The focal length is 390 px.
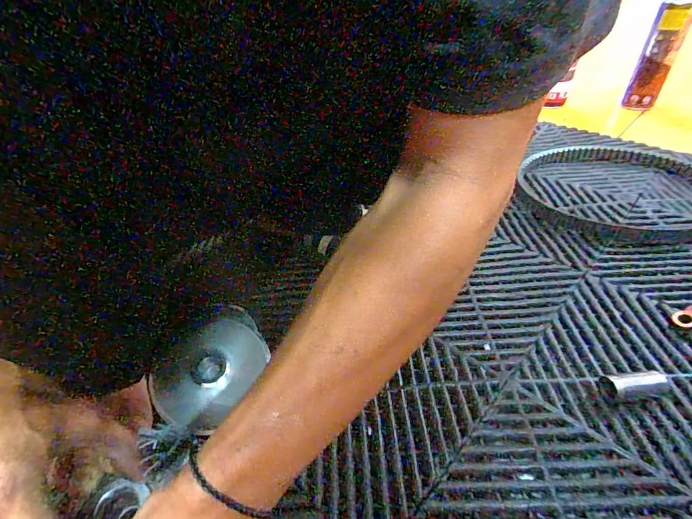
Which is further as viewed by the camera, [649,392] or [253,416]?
[649,392]

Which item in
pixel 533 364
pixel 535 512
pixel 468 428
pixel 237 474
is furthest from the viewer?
pixel 533 364

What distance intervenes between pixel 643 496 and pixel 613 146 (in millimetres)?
618

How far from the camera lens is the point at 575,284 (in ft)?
1.590

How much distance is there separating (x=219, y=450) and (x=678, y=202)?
71.5cm

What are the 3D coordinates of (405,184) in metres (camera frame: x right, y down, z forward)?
(0.033, -0.043, 0.224)

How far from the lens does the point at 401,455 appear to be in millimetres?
342

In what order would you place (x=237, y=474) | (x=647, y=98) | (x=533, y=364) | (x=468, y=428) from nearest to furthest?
1. (x=237, y=474)
2. (x=468, y=428)
3. (x=533, y=364)
4. (x=647, y=98)

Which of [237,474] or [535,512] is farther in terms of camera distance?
[535,512]

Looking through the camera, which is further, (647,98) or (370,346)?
(647,98)

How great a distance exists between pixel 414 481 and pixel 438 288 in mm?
206

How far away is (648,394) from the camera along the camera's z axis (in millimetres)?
368

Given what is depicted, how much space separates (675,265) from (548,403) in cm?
29.2

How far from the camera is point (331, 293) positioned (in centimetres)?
21.0

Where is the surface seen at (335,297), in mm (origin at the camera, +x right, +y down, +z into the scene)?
(-7, 21, 207)

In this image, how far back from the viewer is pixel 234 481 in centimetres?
18.9

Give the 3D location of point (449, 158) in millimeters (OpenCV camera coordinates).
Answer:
(54, -53, 210)

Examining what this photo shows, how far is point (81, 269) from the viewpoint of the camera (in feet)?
0.858

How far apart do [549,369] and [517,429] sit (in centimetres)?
7.6

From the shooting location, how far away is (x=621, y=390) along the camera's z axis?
1.206 feet

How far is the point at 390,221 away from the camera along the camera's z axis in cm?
22.2

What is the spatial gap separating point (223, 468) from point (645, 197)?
0.696 metres

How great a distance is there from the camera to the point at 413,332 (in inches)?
8.09
